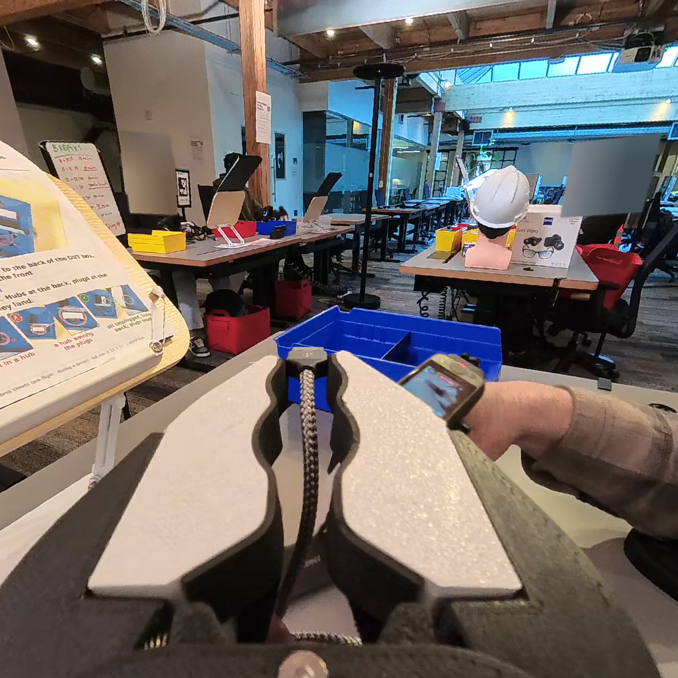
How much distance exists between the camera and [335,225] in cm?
440.5

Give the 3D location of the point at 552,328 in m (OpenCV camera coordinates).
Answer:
(1.202, -0.017, 2.506)

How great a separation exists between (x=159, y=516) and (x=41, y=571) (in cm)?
1.9

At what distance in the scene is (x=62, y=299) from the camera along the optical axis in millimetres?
320

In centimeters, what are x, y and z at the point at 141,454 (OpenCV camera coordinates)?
(-4.2, 2.5, 8.1)

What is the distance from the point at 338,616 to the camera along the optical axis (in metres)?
0.295

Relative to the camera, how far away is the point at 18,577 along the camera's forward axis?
5.5 centimetres

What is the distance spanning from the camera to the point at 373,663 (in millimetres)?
46

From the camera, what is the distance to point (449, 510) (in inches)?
2.87

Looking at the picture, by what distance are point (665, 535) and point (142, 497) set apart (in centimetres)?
45.3

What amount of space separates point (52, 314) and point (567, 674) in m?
0.363

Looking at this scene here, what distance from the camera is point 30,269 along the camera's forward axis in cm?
31.6

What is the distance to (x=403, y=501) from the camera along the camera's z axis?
2.92 inches

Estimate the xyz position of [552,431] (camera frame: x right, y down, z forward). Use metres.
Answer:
(0.167, 0.079, 0.334)

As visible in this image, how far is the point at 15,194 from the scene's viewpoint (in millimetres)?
351
